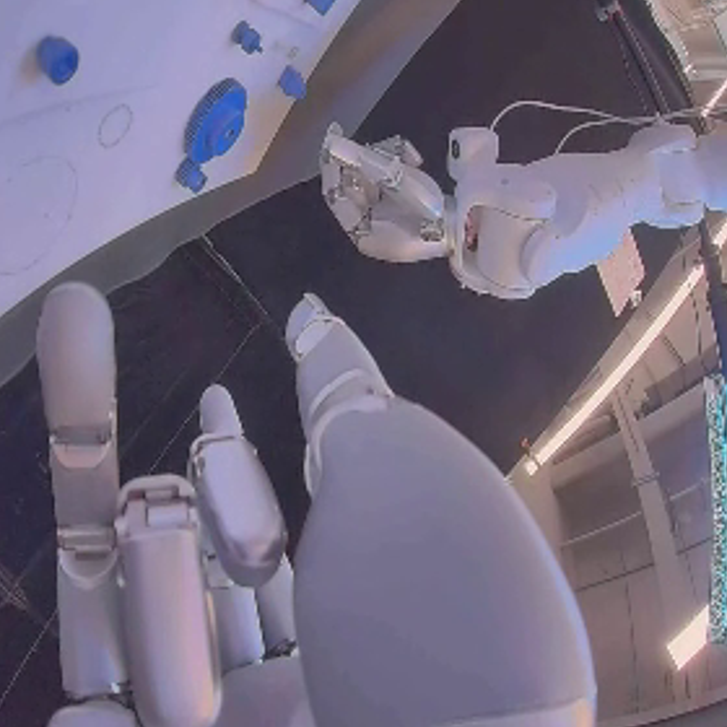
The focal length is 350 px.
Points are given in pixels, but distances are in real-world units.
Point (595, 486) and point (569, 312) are 167.6 centimeters apart.
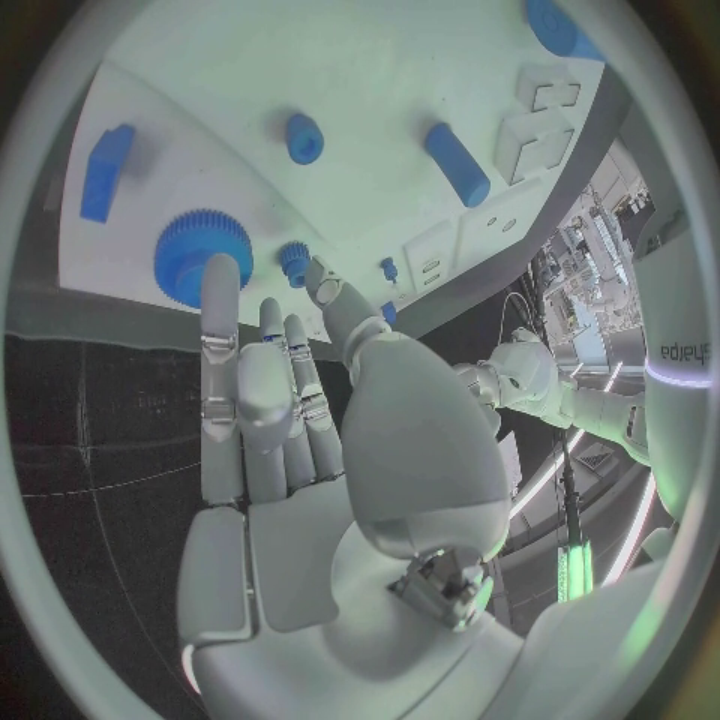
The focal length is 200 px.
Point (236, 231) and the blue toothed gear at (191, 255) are 2.7 centimeters apart.
